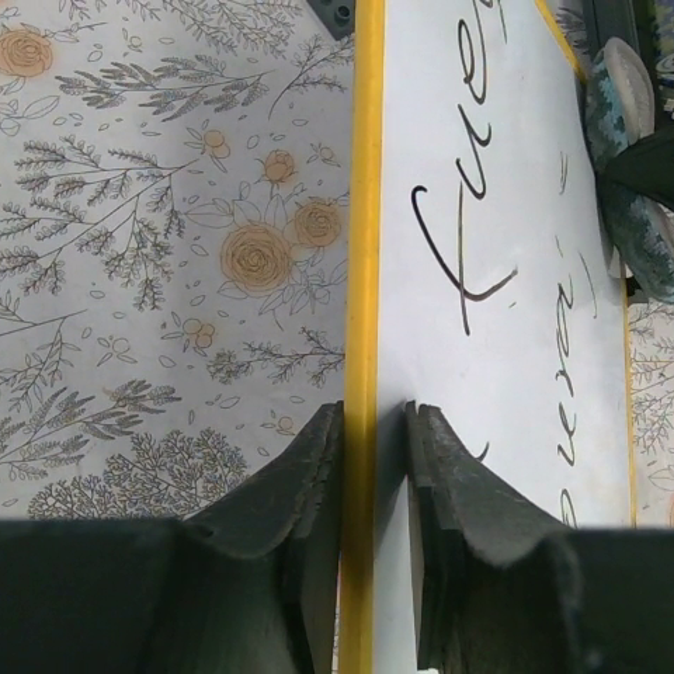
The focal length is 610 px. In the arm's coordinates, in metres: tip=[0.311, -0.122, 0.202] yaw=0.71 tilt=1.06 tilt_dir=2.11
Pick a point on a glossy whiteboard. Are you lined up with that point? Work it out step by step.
Glossy whiteboard: at (501, 350)
Spot straight below the gripper: (382, 419)
Offset right in the image ≈ 0.050 m
Offset up in the image ≈ 0.024 m
Image right, in the arm's axes = (cos(yaw), sin(yaw)) = (cos(0.71), sin(0.71)) = (0.758, 0.652)
Image up, in the arm's axes = (-sin(yaw), cos(yaw)) = (-0.652, 0.758)
Move = offset right × image right + offset up × image up = 0.050 × (0.758, 0.652) + 0.024 × (-0.652, 0.758) = (0.022, 0.051) m
Target = tip + move = (0.311, -0.122) + (0.022, 0.051) = (0.333, -0.071) m
Length of the move = √(0.022² + 0.051²) = 0.056 m
Lined up (within 0.02 m)? 0.056 ≥ 0.02, so no
